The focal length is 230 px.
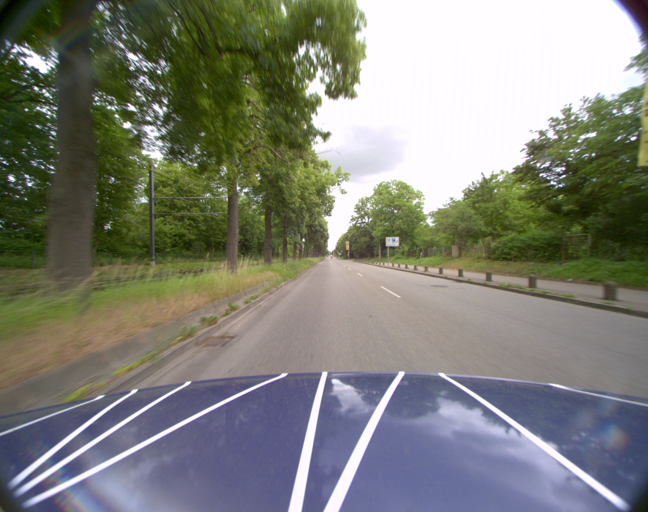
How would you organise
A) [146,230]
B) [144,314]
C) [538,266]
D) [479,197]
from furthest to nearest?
[146,230] > [479,197] > [538,266] > [144,314]

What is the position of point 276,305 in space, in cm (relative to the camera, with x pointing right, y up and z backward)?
(-173, -164, -800)

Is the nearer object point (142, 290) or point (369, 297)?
point (142, 290)

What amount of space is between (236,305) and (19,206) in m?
20.4

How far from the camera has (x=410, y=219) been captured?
44341 millimetres

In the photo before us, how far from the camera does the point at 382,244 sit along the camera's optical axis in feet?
176

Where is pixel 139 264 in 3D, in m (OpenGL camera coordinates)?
(-18.06, -0.57, -22.12)

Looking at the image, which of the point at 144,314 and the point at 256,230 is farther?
the point at 256,230

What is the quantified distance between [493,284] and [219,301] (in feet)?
39.8

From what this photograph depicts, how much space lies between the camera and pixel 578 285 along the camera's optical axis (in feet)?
33.0

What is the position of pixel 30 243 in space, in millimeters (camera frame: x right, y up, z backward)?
(-19111, 945, -14756)

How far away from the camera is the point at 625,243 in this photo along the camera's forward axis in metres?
10.5

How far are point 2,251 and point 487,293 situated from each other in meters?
26.1

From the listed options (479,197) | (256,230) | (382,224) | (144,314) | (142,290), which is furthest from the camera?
(256,230)

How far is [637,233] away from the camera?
378 inches

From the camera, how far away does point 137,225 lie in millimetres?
25707

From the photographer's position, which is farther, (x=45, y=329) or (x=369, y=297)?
(x=369, y=297)

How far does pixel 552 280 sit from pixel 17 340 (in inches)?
717

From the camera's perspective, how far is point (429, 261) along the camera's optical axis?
2698 cm

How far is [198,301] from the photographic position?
609 cm

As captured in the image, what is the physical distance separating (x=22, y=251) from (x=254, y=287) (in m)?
17.1

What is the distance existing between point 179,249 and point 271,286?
24.8 m

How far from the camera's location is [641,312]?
18.9ft
